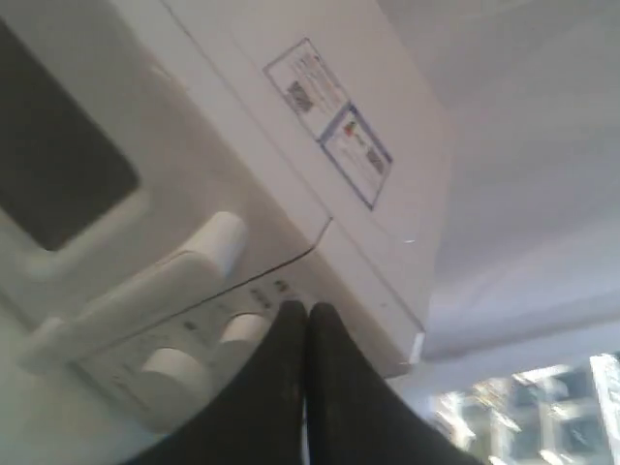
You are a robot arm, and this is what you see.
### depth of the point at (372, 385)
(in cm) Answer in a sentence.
I'd estimate 8.1 centimetres.

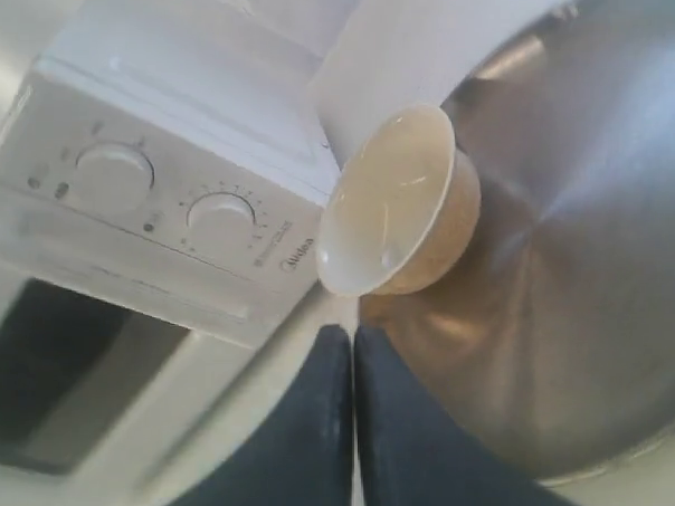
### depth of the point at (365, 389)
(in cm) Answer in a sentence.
I'd estimate 9.2 centimetres.

